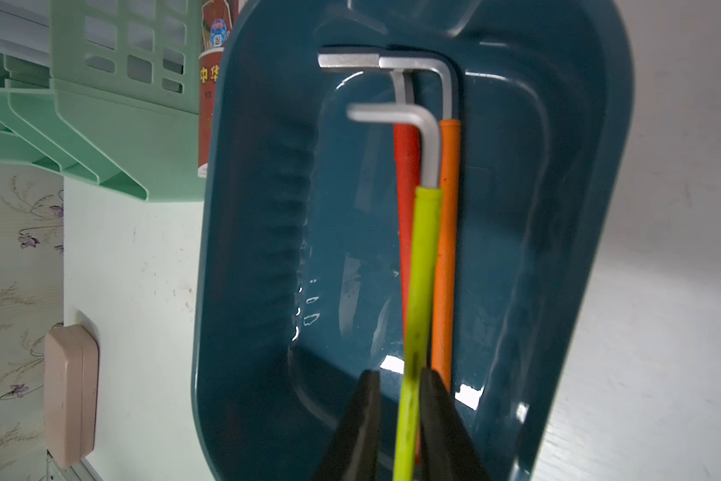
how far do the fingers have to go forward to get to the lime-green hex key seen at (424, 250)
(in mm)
10
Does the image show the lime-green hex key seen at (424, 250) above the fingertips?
yes
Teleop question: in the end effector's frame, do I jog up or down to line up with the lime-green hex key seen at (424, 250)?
up
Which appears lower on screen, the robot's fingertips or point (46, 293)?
the robot's fingertips
